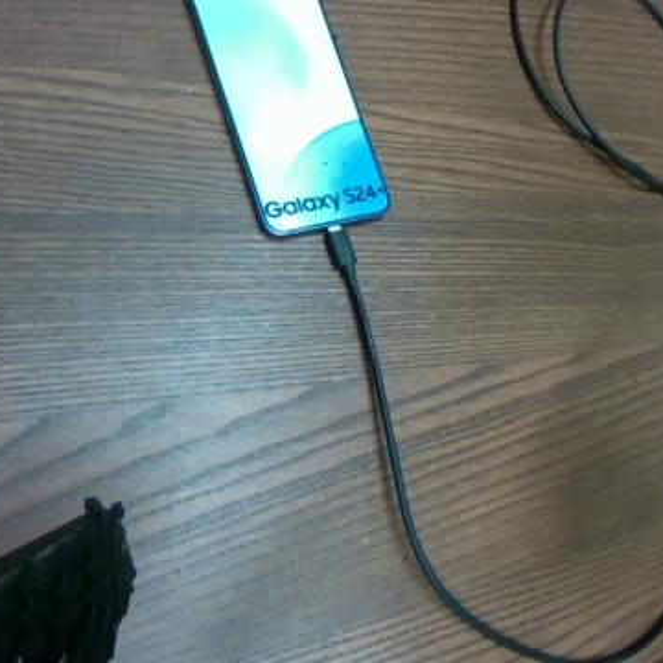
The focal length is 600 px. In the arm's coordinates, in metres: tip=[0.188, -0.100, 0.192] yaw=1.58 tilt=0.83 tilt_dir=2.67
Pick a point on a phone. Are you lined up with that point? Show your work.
Phone: pixel (288, 98)
Where the gripper would land if lowered vertically: (209, 504)
Error right in the picture ≈ 0.020 m
Error up in the picture ≈ 0.214 m
Picture right, in the arm's axes = (cos(yaw), sin(yaw)) = (cos(1.58), sin(1.58)) = (-0.009, 1.000)
Picture up, in the arm's axes = (-sin(yaw), cos(yaw)) = (-1.000, -0.009)
Move = error right × picture right + error up × picture up = 0.020 × (-0.009, 1.000) + 0.214 × (-1.000, -0.009) = (-0.214, 0.018) m
Goal = tip + move = (0.188, -0.100) + (-0.214, 0.018) = (-0.026, -0.082) m
Length of the move = √((-0.214)² + 0.018²) = 0.215 m
Lined up (within 0.02 m)? 0.215 ≥ 0.02, so no
